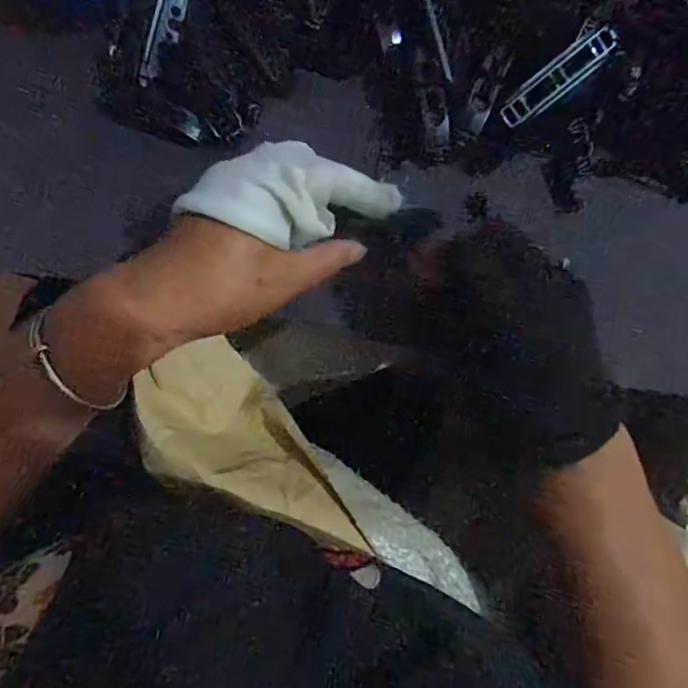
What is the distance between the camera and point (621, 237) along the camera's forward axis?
321 millimetres

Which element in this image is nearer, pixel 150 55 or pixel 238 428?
pixel 150 55

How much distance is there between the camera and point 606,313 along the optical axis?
330 mm

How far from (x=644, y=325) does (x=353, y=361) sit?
0.618 ft

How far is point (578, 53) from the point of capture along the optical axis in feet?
0.937

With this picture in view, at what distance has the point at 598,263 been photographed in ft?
1.075

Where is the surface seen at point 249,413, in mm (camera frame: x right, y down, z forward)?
(-75, 52, 400)

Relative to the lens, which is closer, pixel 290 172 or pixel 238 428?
pixel 290 172

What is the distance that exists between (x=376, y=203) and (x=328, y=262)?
41 mm

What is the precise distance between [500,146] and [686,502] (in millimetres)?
238

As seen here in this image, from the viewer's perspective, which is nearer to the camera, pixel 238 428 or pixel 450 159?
pixel 450 159

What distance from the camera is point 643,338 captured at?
33.0 cm

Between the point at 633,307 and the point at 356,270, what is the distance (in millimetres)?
178

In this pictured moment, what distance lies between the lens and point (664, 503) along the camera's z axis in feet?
1.079

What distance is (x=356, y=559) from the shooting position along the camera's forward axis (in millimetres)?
257

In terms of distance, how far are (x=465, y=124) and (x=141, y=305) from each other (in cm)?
21.8

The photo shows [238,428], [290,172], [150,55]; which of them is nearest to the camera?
[290,172]

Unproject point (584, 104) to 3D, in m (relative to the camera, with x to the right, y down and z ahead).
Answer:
(0.143, -0.144, 0.297)

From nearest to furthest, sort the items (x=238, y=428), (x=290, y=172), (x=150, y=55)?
1. (x=290, y=172)
2. (x=150, y=55)
3. (x=238, y=428)

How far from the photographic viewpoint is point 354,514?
33.2cm

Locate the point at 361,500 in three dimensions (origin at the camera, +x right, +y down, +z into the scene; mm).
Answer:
(10, 98, 341)

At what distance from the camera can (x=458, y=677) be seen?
0.864 feet

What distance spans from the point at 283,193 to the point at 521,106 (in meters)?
0.168
